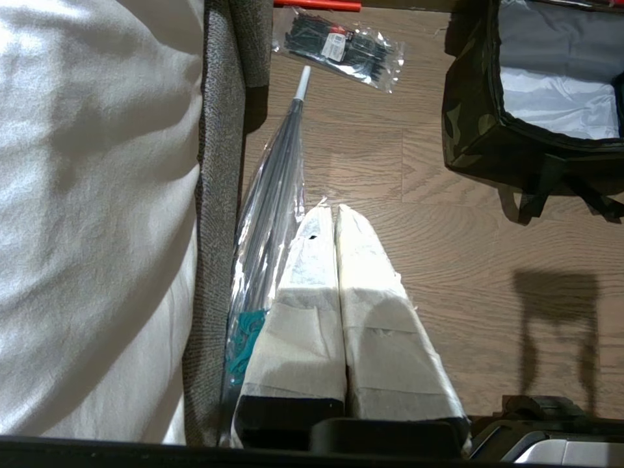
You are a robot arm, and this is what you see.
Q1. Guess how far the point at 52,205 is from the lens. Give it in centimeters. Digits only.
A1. 15.6

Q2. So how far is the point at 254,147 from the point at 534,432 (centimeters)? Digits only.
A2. 55.3

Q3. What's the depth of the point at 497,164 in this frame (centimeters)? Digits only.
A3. 66.9

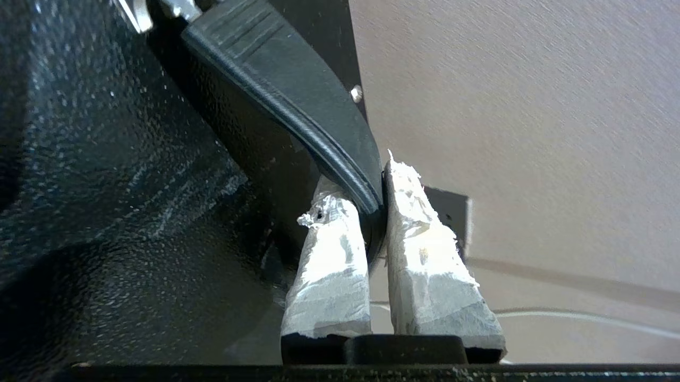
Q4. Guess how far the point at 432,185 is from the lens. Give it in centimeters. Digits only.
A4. 39.2

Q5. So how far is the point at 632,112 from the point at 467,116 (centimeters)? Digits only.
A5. 11.8

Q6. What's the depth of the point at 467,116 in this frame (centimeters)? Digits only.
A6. 31.3

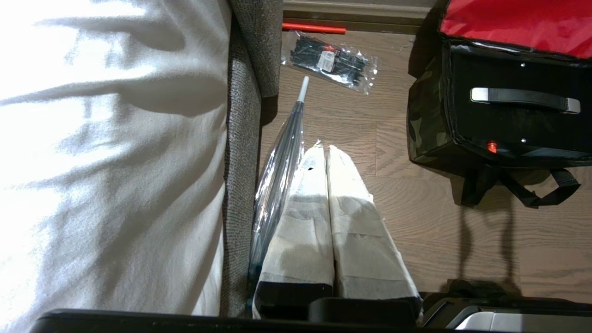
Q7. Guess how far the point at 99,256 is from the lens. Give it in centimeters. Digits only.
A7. 14.4

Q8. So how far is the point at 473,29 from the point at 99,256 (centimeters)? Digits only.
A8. 67.6

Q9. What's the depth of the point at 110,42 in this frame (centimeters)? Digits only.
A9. 15.1

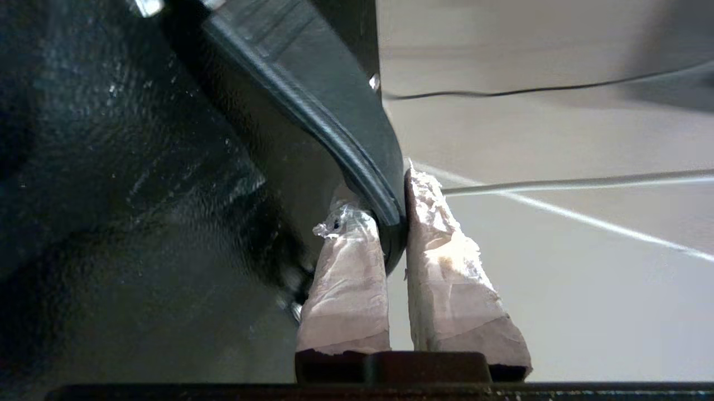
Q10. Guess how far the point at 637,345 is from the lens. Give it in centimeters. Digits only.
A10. 39.6

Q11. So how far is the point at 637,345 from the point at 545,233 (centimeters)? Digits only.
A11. 15.5

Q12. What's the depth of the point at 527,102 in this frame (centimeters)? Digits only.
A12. 34.3

